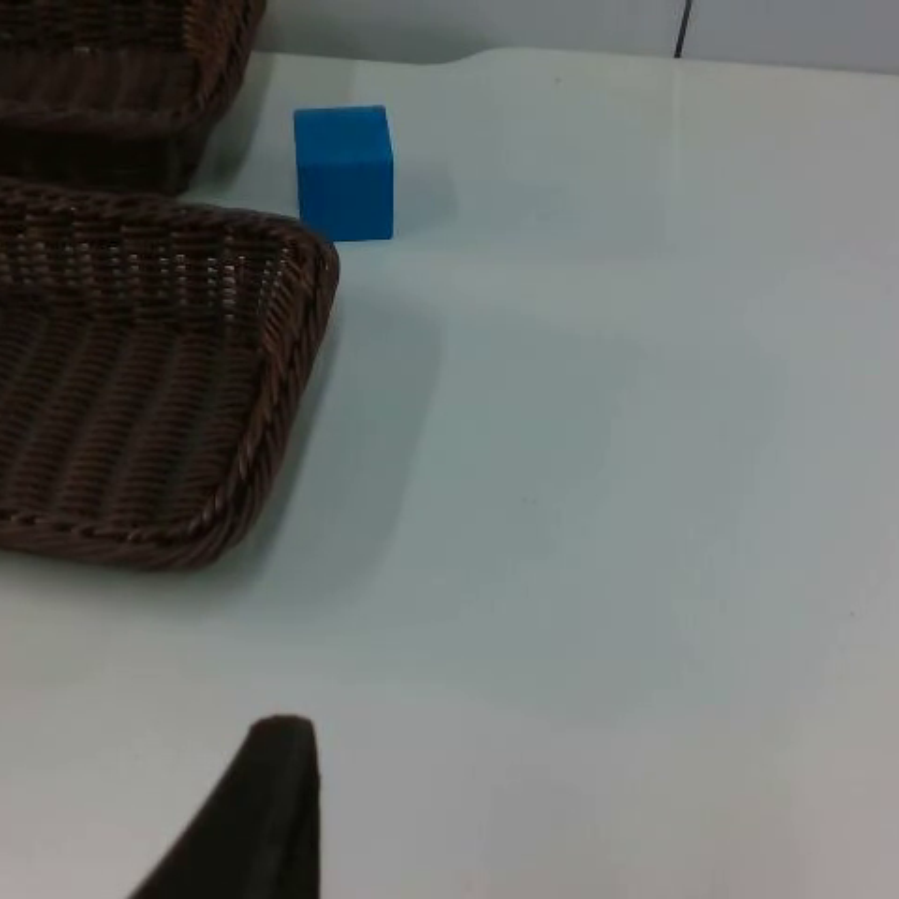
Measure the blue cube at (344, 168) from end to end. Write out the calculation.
Actual size ≈ 6.6 cm
Edges: (342, 109), (348, 240)
Size in pixels = sqrt((348 - 342)^2 + (240 - 109)^2) = 131 px
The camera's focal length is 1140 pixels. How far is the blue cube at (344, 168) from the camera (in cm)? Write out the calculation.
Distance from the camera = focal length * actual size / size in pixels = 1140 * 6.6 / 131 = 57.4 cm
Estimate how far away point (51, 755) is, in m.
0.415
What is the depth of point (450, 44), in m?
0.732
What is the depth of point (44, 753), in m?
0.416
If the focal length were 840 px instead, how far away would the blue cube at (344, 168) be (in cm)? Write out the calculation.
Distance from the camera = focal length * actual size / size in pixels = 840 * 6.6 / 131 = 42.3 cm
